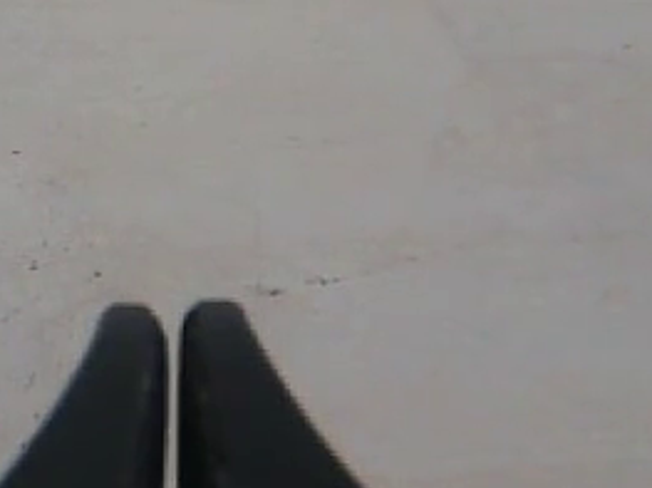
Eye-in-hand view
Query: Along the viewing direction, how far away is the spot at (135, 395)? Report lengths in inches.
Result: 3.8 in.
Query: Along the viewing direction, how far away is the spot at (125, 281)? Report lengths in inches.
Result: 13.7 in.
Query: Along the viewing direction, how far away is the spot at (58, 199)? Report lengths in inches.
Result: 14.5 in.
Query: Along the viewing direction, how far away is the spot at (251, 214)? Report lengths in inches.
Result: 14.6 in.
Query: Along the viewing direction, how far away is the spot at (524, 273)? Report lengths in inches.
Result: 14.2 in.
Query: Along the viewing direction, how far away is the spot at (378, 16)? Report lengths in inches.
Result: 17.6 in.
